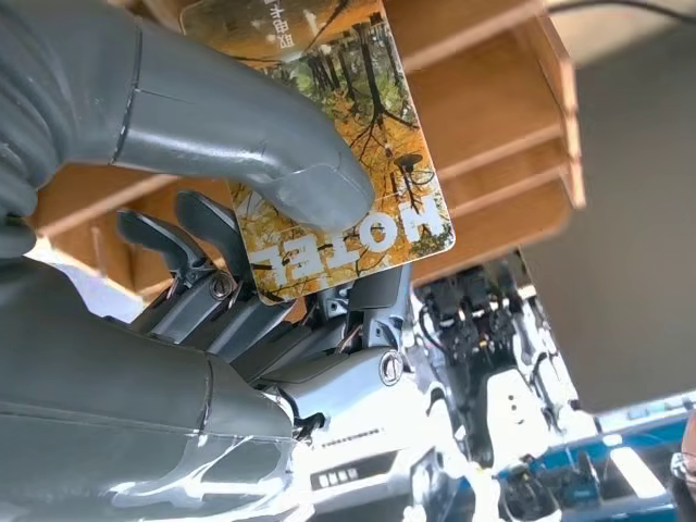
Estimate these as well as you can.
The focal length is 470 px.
Tell me whether the spot at (648, 348) is closer to the camera than the spot at (507, 378).
yes
